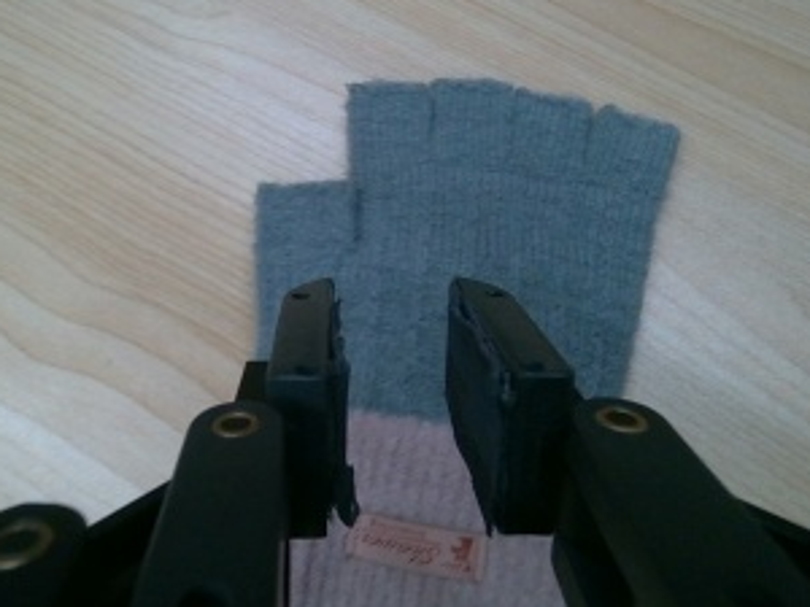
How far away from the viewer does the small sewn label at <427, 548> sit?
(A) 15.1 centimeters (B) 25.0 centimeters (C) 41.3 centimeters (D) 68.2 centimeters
A

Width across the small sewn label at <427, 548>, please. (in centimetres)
1.2 centimeters

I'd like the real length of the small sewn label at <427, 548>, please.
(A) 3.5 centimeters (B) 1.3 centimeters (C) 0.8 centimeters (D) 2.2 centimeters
A

